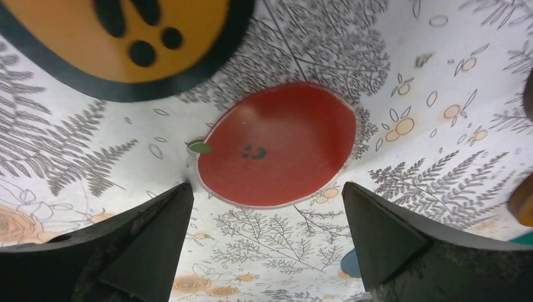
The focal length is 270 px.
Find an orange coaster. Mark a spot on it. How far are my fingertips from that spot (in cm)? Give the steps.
Where the fingertips would meet: pixel (267, 187), depth ≈ 14.9 cm
Orange coaster: pixel (280, 139), depth ≈ 13.5 cm
Forward = object depth − fingertip depth = 13.5 − 14.9 = -1.4 cm
Right of the fingertips ≈ 0.6 cm
Down from the fingertips ≈ -2.5 cm
Total distance = √(forward² + right² + down²) = √((-1.4)² + 0.6² + (-2.5)²) = 2.9 cm
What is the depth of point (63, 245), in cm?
6.5
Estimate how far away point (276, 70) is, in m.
0.108
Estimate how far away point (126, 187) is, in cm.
14.3
